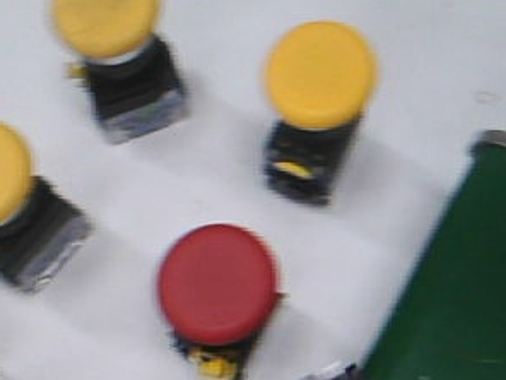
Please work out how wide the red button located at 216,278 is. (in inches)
1.4
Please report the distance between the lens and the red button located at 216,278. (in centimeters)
25.6
